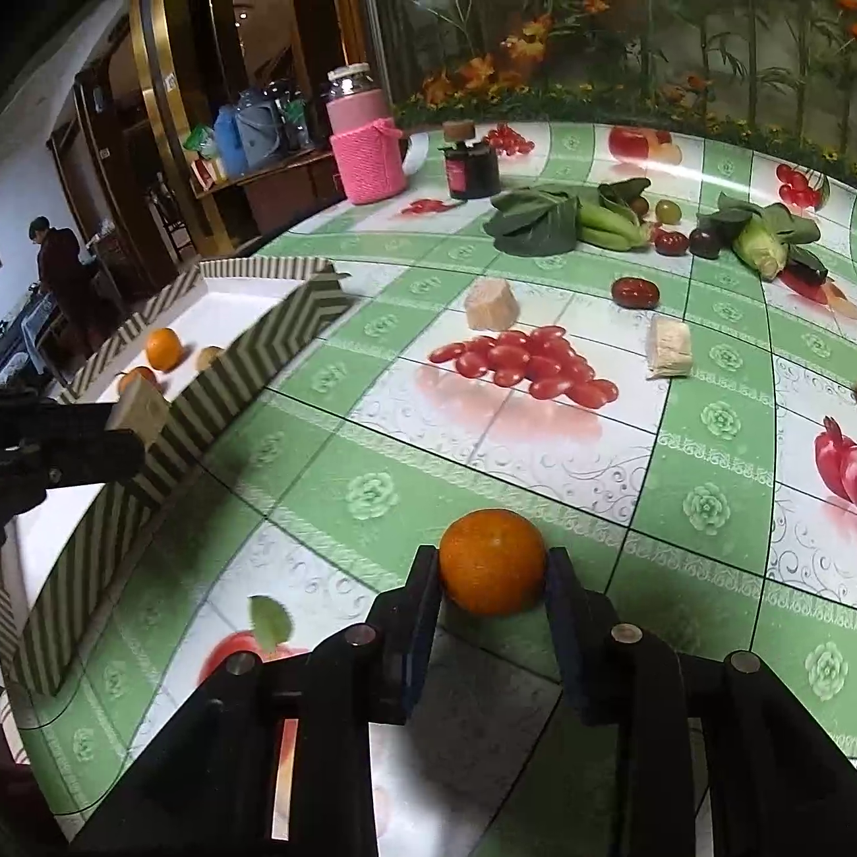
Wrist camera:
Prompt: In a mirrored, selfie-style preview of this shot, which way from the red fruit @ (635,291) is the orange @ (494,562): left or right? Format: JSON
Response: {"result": "right"}

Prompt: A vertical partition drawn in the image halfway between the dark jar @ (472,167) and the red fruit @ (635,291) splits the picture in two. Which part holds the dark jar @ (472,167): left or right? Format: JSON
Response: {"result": "left"}

